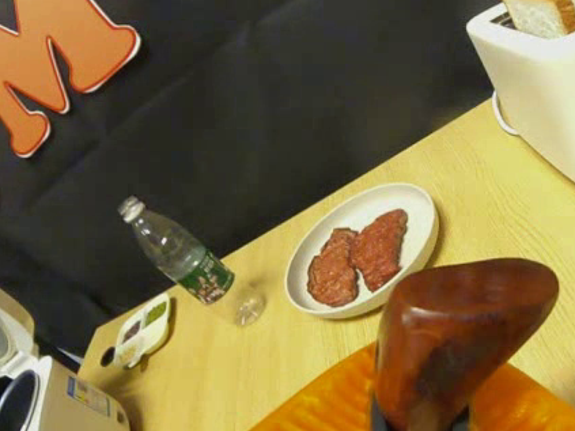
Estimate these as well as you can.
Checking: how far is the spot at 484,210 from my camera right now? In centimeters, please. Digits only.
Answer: 39.0
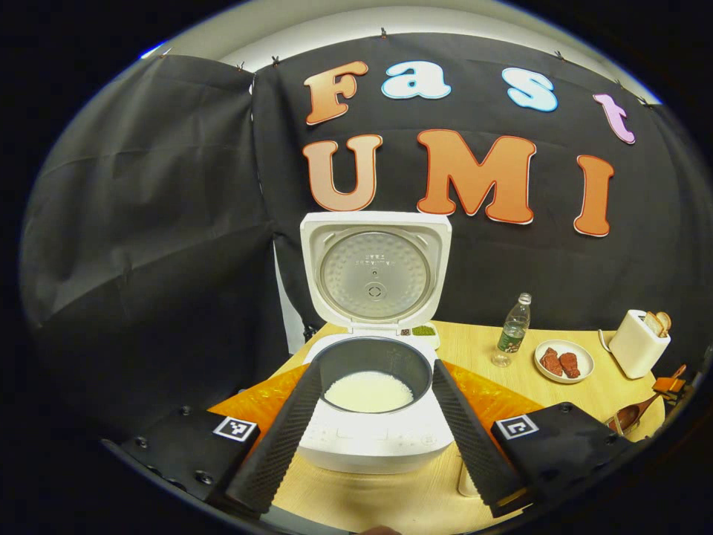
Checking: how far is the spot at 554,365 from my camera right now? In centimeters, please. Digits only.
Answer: 39.7
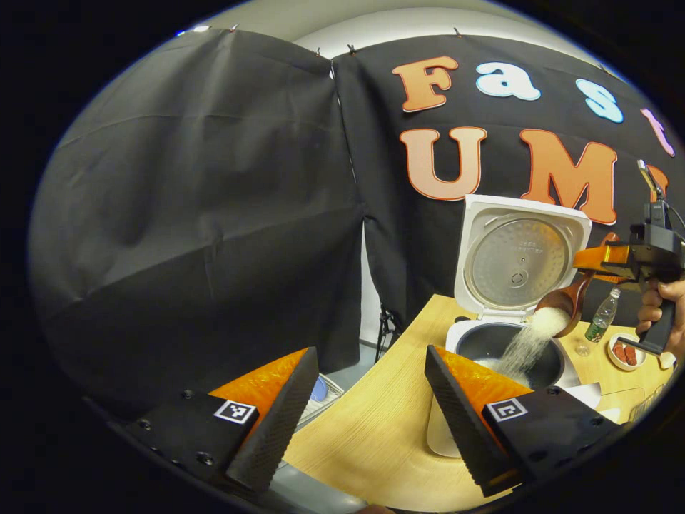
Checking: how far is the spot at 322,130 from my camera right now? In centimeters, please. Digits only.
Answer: 75.8
